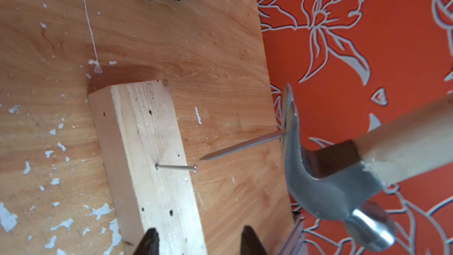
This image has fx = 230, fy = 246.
- lateral correction for the wood block at pixel (134, 115): left
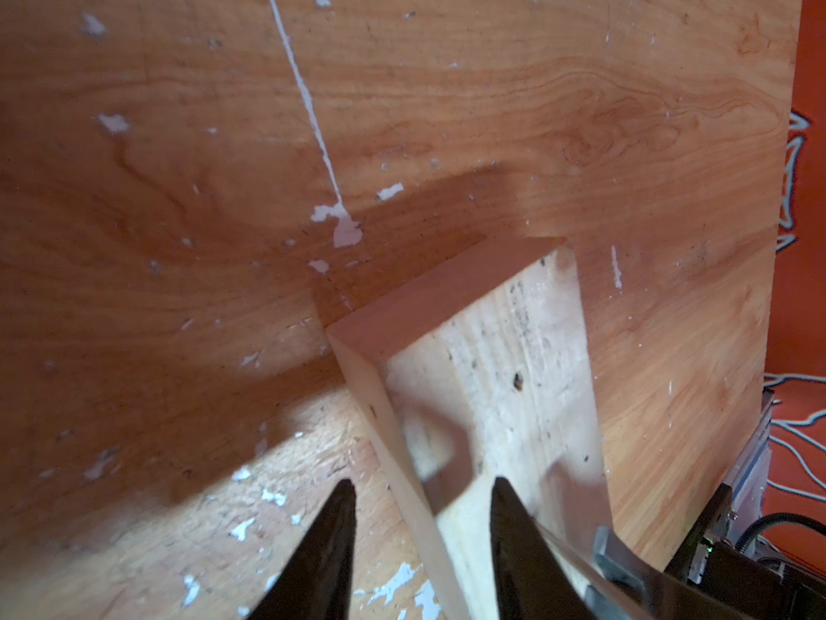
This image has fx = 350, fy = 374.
- lateral correction for the wood block at pixel (463, 356): right
